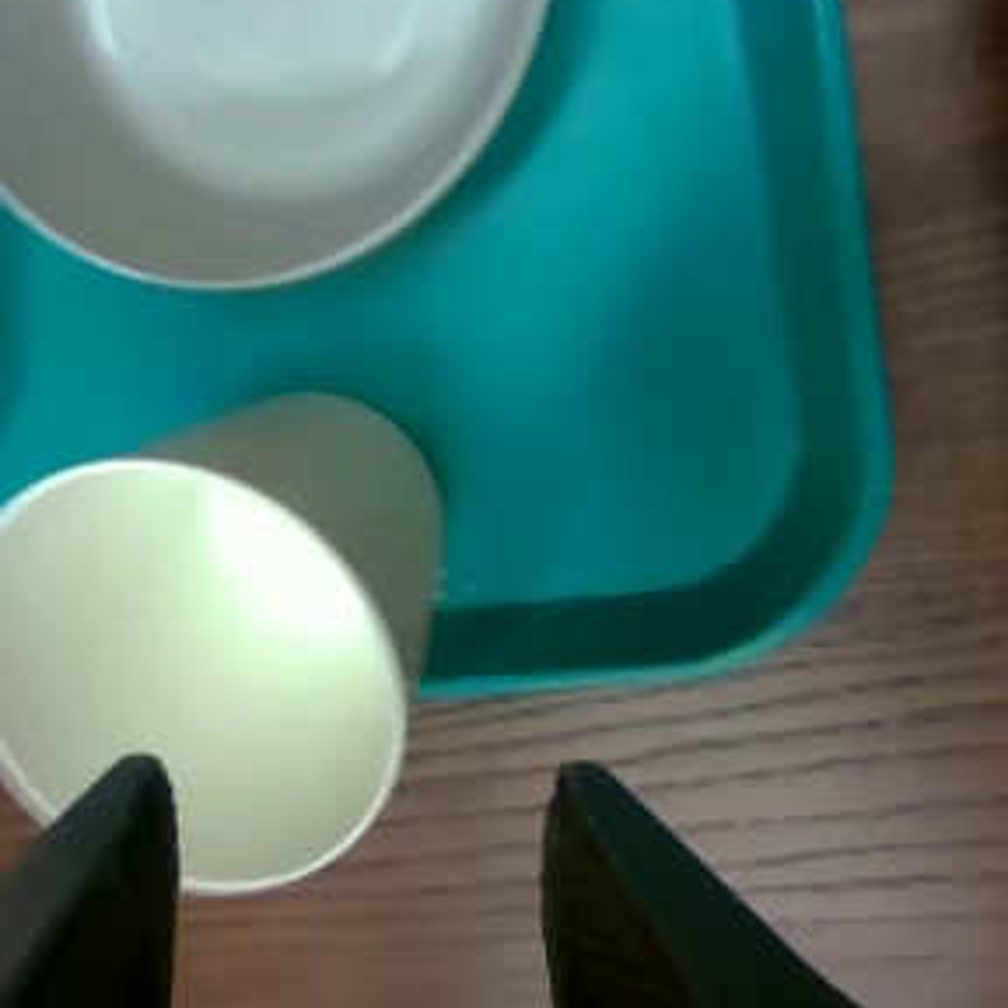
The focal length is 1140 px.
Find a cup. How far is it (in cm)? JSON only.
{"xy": [204, 579], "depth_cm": 22.8}
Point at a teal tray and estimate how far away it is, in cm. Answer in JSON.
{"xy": [610, 334], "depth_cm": 23.2}
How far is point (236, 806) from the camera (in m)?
0.20
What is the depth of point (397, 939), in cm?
28.8
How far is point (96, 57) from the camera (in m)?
0.24
